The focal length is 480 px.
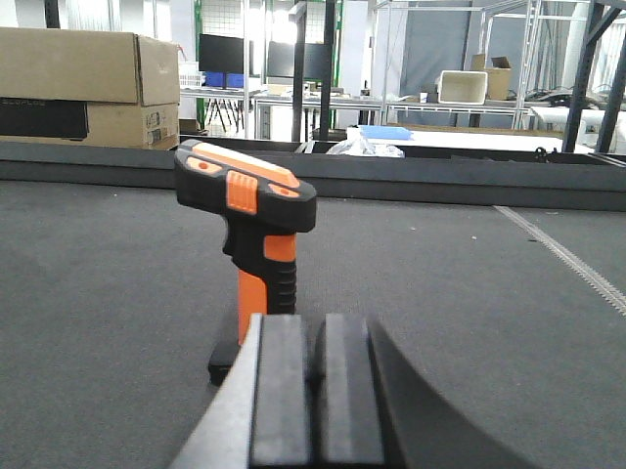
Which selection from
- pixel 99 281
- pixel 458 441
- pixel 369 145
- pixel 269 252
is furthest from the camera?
pixel 369 145

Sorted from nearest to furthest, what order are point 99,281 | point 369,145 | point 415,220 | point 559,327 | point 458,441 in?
point 458,441, point 559,327, point 99,281, point 415,220, point 369,145

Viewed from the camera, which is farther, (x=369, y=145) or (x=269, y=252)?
(x=369, y=145)

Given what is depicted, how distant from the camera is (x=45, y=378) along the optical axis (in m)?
0.391

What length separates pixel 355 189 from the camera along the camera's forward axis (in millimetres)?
953

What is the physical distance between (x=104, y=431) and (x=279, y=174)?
215mm

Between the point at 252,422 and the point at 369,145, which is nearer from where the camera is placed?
the point at 252,422

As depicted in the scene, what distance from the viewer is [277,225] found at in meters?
0.336

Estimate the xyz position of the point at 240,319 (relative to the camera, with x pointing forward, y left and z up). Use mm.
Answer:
(384, 58, -79)

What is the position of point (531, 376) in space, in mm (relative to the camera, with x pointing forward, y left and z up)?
(413, -183, -132)

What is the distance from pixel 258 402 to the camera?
0.284 feet

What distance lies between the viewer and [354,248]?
0.692 metres

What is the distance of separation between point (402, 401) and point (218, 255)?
58.6 cm

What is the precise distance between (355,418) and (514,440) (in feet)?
1.030

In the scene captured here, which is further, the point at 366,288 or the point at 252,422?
the point at 366,288

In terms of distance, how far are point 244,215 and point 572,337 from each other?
0.350m

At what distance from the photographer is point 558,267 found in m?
0.647

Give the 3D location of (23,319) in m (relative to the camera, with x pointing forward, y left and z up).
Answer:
(0.479, 0.282, -0.097)

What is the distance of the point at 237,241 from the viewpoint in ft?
1.178

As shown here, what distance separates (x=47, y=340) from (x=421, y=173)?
692 millimetres

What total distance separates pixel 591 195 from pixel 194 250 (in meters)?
0.733

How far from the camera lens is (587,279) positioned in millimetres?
610

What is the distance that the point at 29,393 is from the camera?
37.4cm
